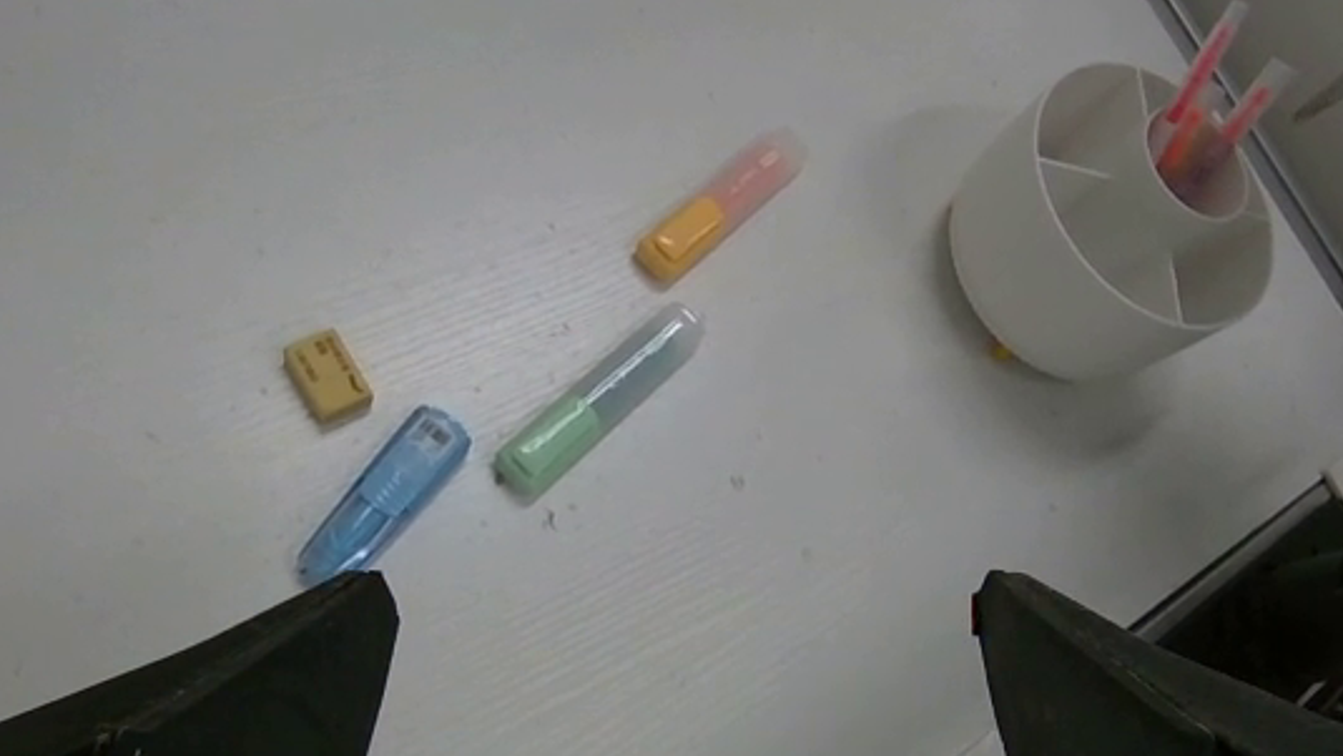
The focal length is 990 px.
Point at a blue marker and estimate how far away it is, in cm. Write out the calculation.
Location: (382, 493)
Endpoints: (354, 480), (405, 525)
Span in pixels = sqrt((405 - 354)^2 + (525 - 480)^2) = 68 px
Actual span ≈ 2.6 cm
Depth = focal length * actual span / span in pixels = 990 * 2.6 / 68 = 37.9 cm
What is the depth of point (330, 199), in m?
0.420
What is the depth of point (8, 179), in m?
0.375
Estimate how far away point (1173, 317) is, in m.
0.458
